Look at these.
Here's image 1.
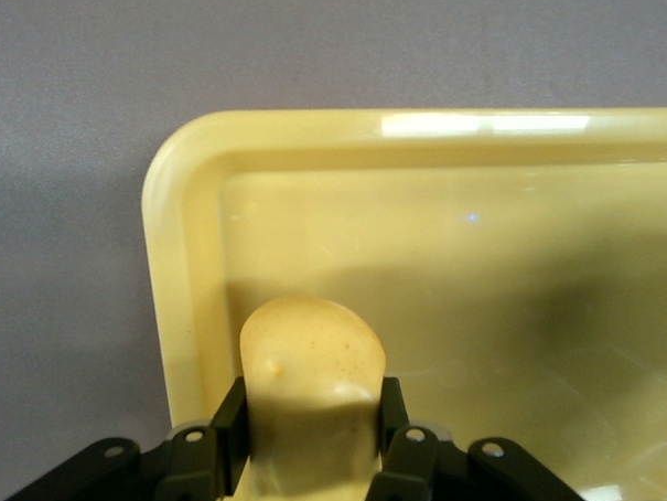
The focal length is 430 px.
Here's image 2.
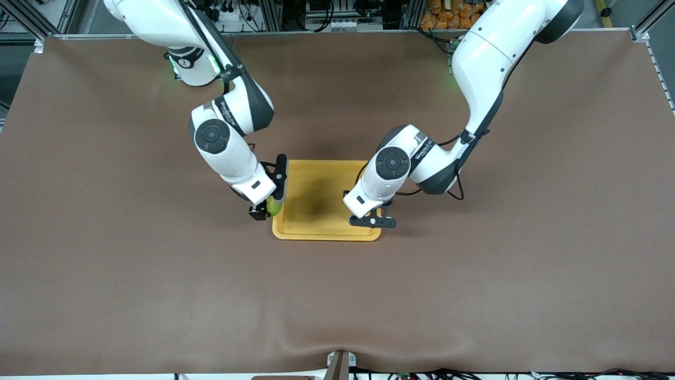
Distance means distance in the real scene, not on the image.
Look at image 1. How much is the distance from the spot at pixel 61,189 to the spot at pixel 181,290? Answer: Best guess: 6.7 centimetres.
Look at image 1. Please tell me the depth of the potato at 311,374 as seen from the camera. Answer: 13.1 centimetres.
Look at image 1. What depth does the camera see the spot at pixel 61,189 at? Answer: Maybe 18.3 centimetres.
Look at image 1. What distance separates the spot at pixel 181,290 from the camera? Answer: That's 18.1 centimetres.
